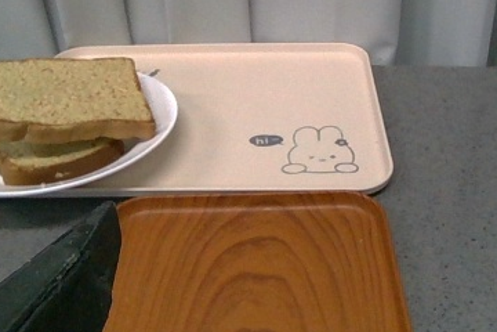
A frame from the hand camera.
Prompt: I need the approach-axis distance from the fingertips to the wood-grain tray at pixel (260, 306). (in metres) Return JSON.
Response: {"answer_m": 0.169}

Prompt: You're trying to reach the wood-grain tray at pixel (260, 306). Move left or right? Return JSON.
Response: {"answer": "left"}

